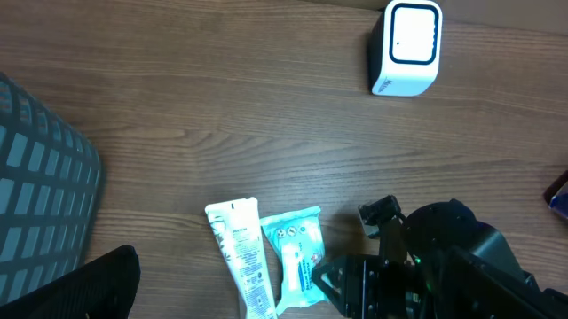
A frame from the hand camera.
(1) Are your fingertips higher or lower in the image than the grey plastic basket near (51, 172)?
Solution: Lower
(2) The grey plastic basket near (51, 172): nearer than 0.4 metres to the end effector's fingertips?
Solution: Yep
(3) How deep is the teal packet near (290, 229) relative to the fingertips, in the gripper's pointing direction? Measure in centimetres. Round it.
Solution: 24
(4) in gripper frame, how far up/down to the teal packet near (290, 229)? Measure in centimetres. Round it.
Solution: down: 18
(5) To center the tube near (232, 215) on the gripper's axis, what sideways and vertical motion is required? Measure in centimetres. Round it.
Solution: left: 7 and down: 16
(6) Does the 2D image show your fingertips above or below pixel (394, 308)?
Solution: Above
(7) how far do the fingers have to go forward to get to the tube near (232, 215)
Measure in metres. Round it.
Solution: 0.24
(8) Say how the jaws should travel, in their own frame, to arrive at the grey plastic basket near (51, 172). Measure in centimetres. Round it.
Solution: left: 22, down: 6 and forward: 16
